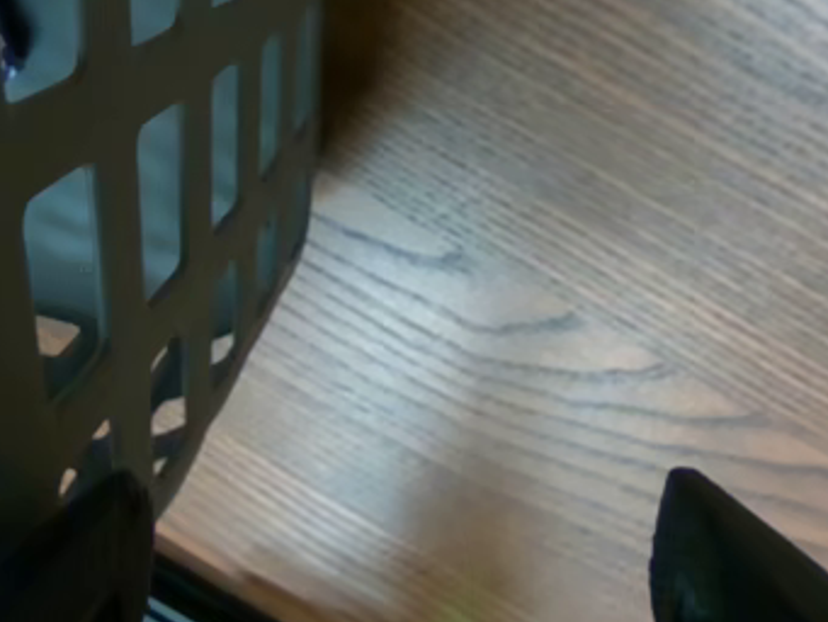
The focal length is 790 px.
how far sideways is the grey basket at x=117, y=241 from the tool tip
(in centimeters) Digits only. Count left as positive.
3.9
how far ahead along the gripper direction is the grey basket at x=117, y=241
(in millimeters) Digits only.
34
